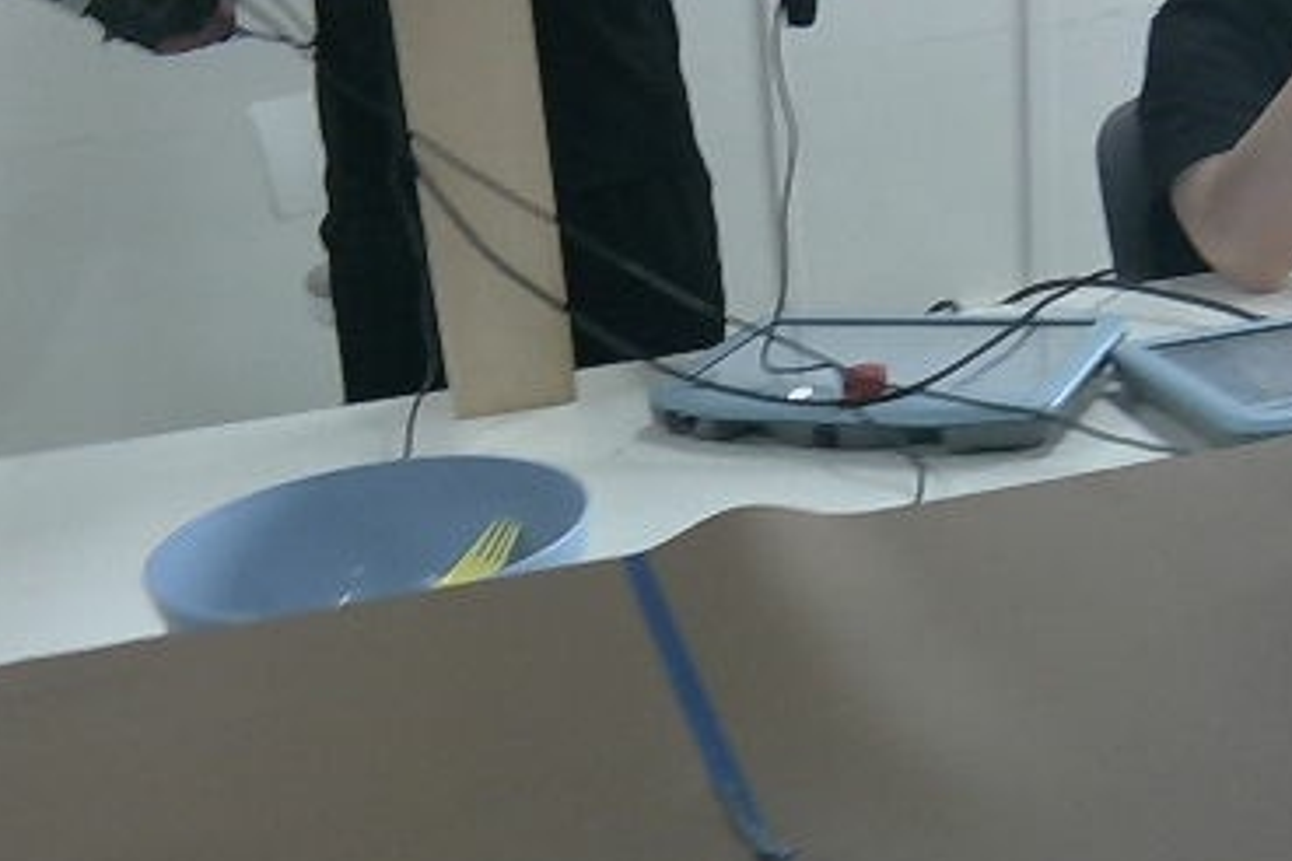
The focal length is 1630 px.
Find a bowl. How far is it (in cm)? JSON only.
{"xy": [372, 530], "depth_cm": 80.5}
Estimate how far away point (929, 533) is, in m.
0.650
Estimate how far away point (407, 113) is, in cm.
114.3
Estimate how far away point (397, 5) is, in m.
1.120
